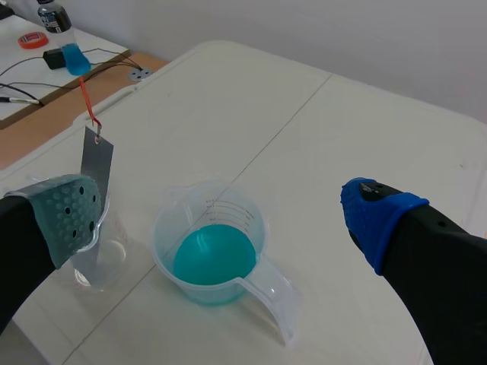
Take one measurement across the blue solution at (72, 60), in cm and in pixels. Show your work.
Actual size ~ 5.8 cm
Endpoints: (66, 63), (84, 55)
Apparent size = sqrt((84 - 66)**2 + (63 - 55)**2) = 20 px
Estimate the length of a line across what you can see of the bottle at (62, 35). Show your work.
Actual size ~ 5.8 cm
Endpoints: (54, 40), (73, 30)
Apparent size = sqrt((73 - 54)**2 + (40 - 30)**2) = 21 px
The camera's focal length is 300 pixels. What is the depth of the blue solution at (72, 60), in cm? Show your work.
Distance = focal length * actual size / apparent size = 300 * 5.8 / 20 = 87.0 cm
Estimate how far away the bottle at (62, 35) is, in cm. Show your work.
Distance = focal length * actual size / apparent size = 300 * 5.8 / 21 = 82.9 cm
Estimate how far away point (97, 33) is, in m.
1.066
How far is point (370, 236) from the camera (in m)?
0.095
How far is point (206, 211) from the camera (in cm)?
28.5
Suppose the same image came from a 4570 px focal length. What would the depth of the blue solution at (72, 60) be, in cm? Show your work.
Distance = focal length * actual size / apparent size = 4570 * 5.8 / 20 = 1325.3 cm
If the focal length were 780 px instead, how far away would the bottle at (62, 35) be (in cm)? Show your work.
Distance = focal length * actual size / apparent size = 780 * 5.8 / 21 = 215.4 cm
